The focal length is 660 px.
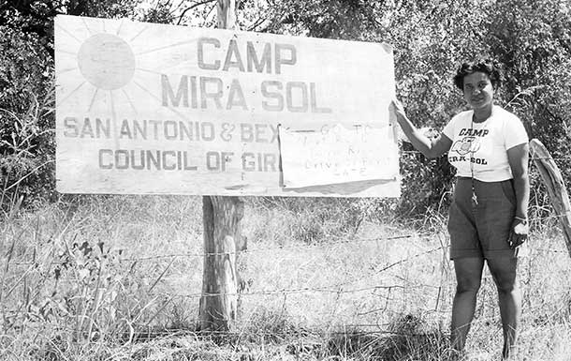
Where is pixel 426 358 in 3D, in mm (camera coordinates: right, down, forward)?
(761, 960, 3582)

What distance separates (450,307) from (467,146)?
1248 millimetres

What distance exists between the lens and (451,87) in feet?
30.7

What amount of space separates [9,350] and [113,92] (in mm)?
1347

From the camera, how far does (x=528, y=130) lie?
1010 cm

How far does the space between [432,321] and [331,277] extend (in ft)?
4.55

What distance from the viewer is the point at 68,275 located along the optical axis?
3.45 m

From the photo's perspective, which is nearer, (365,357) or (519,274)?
(365,357)

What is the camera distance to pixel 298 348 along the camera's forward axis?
11.8 feet

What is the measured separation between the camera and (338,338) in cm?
378

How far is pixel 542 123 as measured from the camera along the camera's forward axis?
33.3 ft

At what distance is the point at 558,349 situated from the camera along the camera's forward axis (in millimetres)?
3705

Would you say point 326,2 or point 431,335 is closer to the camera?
point 431,335

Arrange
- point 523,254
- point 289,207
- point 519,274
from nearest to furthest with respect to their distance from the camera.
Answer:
point 523,254
point 519,274
point 289,207

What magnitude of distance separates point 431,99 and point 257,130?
20.5 ft

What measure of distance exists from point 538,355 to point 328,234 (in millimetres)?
3880

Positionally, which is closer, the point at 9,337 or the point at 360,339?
the point at 9,337

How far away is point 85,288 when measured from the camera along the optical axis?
10.7ft

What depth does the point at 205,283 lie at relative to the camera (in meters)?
3.82

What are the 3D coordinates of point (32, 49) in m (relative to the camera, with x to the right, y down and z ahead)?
(-3.38, -1.75, 8.85)

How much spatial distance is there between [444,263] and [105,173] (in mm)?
2176

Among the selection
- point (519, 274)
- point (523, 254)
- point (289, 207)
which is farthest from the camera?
point (289, 207)

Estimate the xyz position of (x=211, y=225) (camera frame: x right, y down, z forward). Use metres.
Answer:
(-0.43, 0.26, 3.82)
